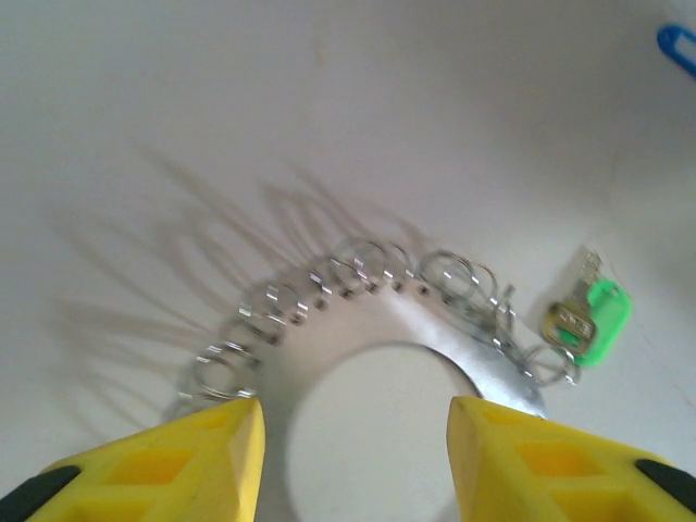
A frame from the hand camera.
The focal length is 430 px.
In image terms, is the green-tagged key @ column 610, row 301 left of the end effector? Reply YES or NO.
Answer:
NO
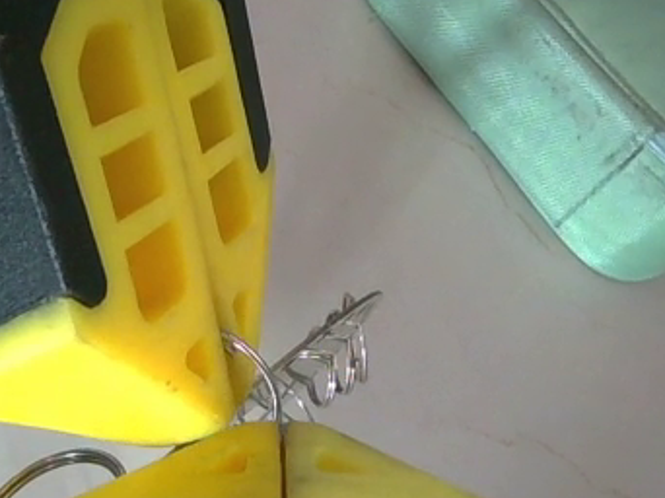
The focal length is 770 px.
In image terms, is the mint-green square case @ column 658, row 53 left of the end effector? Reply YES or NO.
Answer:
NO
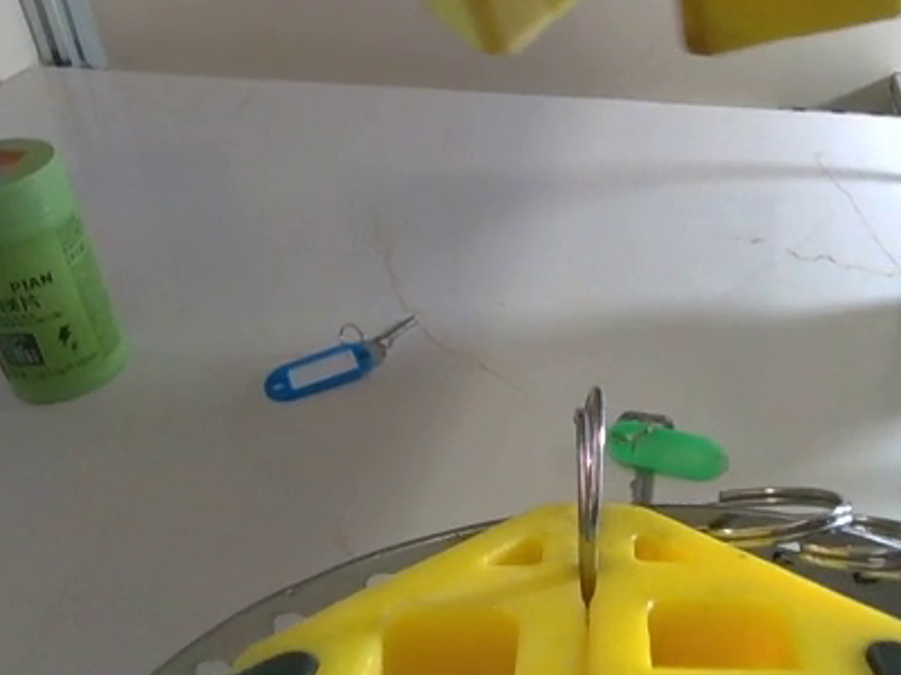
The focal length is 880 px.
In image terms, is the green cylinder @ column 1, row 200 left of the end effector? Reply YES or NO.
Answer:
YES
